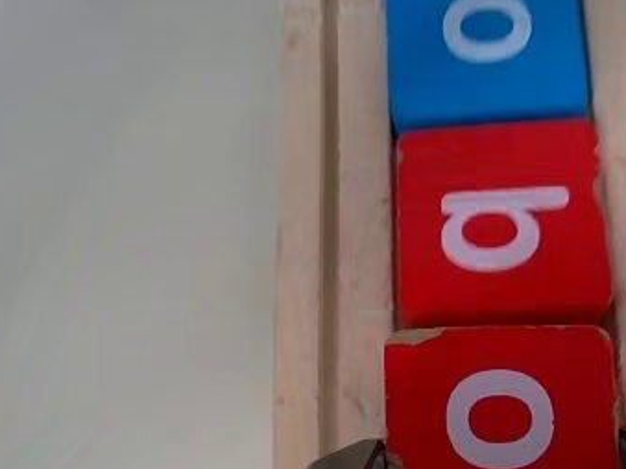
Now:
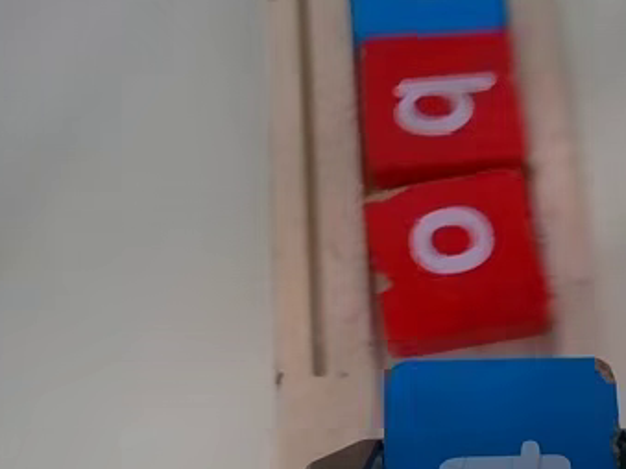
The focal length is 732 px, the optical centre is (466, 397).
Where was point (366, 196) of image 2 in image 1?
[394, 332]
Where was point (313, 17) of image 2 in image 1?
[339, 82]
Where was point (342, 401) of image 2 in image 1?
out of view
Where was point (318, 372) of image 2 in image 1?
out of view
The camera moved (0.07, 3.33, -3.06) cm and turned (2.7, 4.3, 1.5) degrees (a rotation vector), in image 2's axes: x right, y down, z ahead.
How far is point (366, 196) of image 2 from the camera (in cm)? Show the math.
In image 1: (394, 332)
Lens distortion: small
With the camera's turn undone = (394, 332) rotated by (-2.7, -4.3, -1.5) degrees = (337, 369)
Shift in y = 369 − 196 = 173 px
Pixels from centre = 369 − 397 = -28 px
Depth = (focal length × move down − pixels from centre × move ahead) ÷ shift = (732 × 3.33 − (-28) × (-3.06)) ÷ 173 = (2437.56 − 85.68) ÷ 173 = 2351.88 ÷ 173 = 13.6 cm
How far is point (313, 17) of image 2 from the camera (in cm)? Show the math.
In image 1: (339, 82)
Lens distortion: small
With the camera's turn undone = (339, 82) rotated by (-2.7, -4.3, -1.5) degrees = (277, 121)
Shift in y = 121 − 17 = 104 px
Pixels from centre = 121 − 397 = -276 px
Depth = (focal length × move down − pixels from centre × move ahead) ÷ shift = (732 × 3.33 − (-276) × (-3.06)) ÷ 104 = (2437.56 − 844.56) ÷ 104 = 1593 ÷ 104 = 15.3 cm
